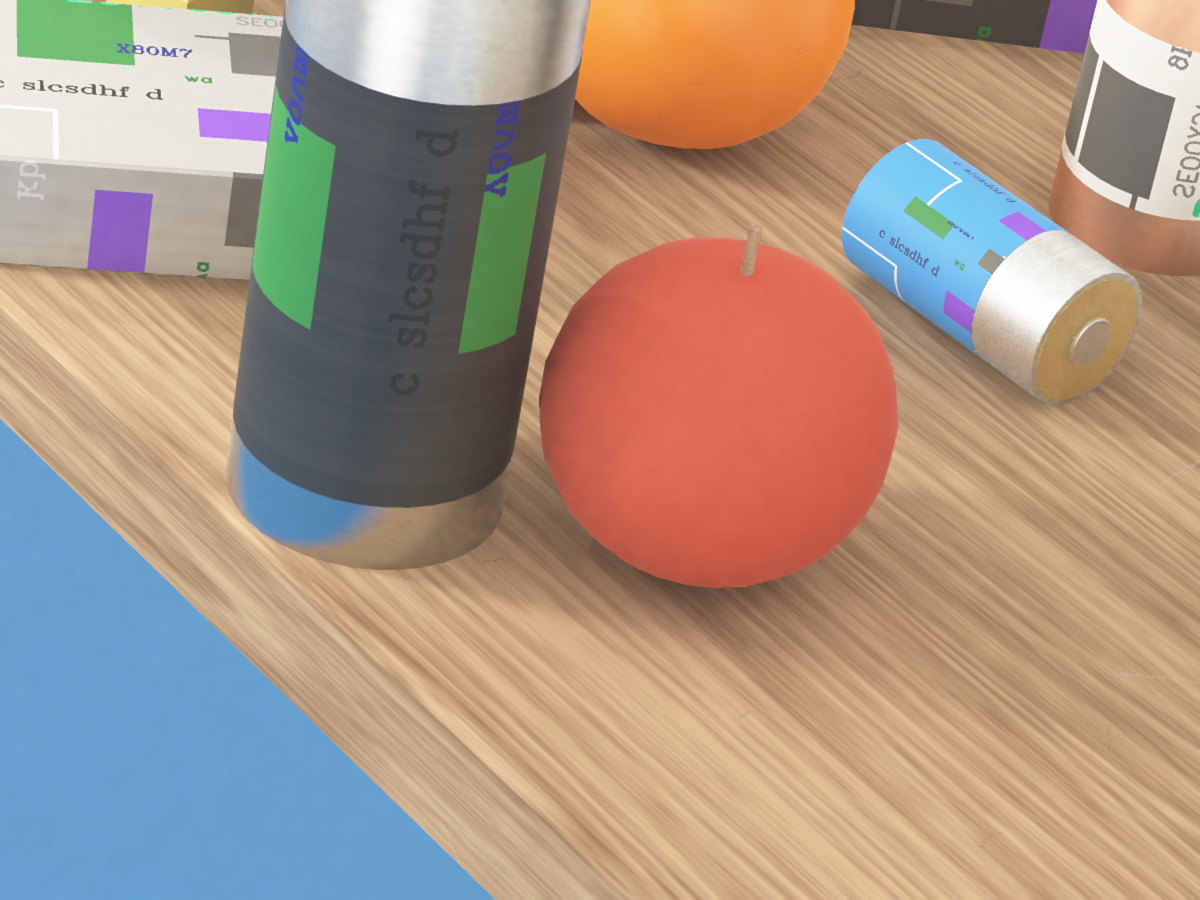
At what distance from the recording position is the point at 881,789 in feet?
2.638

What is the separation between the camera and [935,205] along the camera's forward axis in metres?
0.929

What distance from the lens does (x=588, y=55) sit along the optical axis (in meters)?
0.961

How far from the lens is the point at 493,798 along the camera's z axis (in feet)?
2.612

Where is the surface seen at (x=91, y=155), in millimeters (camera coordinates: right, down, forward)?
(-106, -62, 898)

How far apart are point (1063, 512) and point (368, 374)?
163mm

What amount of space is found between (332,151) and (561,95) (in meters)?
0.044

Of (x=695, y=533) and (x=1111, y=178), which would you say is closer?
(x=695, y=533)

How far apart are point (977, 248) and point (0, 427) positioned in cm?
135.2

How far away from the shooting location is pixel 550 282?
3.068 feet

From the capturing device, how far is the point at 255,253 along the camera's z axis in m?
0.824

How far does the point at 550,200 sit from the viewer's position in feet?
2.660

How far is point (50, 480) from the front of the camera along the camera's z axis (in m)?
2.182

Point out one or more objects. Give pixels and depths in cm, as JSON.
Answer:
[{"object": "battery", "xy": [991, 271], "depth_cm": 91.6}]

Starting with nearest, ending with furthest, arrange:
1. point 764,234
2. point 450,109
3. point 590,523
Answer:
point 450,109
point 590,523
point 764,234

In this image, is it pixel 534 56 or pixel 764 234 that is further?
pixel 764 234

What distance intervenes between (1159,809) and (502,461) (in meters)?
0.144

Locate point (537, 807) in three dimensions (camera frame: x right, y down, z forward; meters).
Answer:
(-0.011, 0.065, 0.786)
